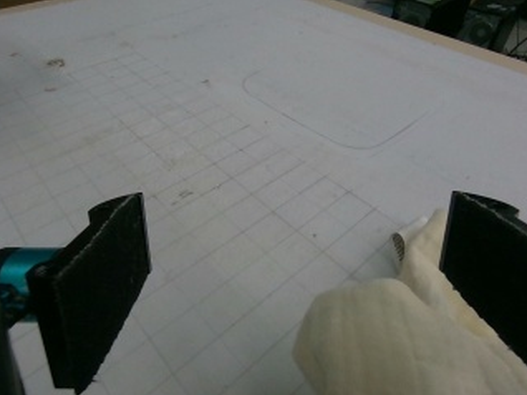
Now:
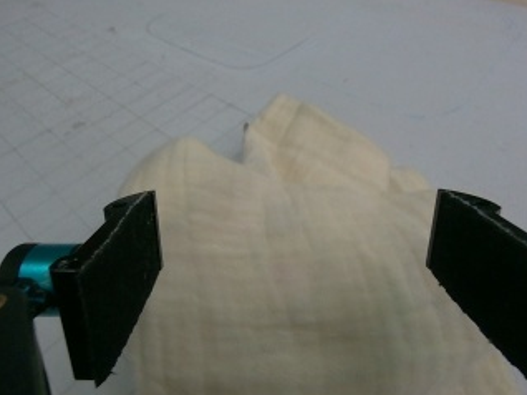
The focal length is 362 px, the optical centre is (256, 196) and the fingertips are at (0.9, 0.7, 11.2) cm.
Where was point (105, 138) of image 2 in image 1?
[217, 215]
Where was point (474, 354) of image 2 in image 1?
out of view
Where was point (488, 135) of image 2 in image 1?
out of view
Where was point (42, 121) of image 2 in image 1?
[145, 184]
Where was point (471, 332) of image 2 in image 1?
out of view
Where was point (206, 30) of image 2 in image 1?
[306, 96]
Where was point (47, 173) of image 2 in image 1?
[158, 251]
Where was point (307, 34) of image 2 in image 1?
[415, 114]
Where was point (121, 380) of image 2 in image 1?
out of view
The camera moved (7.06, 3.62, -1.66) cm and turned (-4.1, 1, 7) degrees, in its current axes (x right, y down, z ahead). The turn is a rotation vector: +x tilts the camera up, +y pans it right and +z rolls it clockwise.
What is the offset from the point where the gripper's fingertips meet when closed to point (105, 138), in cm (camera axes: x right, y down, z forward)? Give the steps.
Match in image 1: (217, 215)
Lens distortion: small
Corrected for the turn = (217, 215) rotated by (4.1, -1, -7) degrees = (212, 194)
Disparity in x = 212 - 105 = 107 px
Pixels from centre = 212 - 256 = -44 px
Depth = (focal length * move right - pixels from centre * move ahead) / disparity = (362 * 7.06 - (-44) * (-1.66)) / 107 = (2555.72 - 73.04) / 107 = 2482.68 / 107 = 23.2 cm
Right of the camera = (x - centre x) * depth / focal length = (105 - 256) * 23.2 / 362 = -9.7 cm
Down from the camera = (y - centre y) * depth / focal length = (138 - 196) * 23.2 / 362 = -3.7 cm
From the fingertips = (right, down, depth) - fingertips = (-9.7, -3.7, 23.2) - (0.9, 0.7, 11.2) = (-10.6, -4.4, 12.0) cm
Between the fingers? no
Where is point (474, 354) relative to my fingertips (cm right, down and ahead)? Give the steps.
Match in image 1: out of view, so can't triangulate
Depth by eye ~ 12.4 cm
Right of the camera ~ 7.6 cm
Down from the camera ~ 5.5 cm
From the fingertips = (right, down, depth) - fingertips = (7.6, 5.5, 12.4) - (0.9, 0.7, 11.2) = (6.7, 4.8, 1.2) cm
Between the fingers? no
